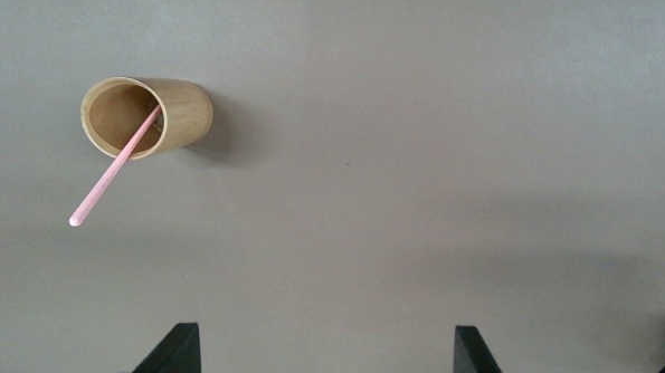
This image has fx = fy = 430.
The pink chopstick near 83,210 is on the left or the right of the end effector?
left
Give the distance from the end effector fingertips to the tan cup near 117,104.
40.3 cm
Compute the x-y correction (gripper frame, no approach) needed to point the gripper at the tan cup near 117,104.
left by 24.2 cm and up by 10.3 cm
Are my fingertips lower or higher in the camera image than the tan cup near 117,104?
lower
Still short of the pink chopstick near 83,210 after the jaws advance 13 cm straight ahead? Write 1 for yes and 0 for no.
1
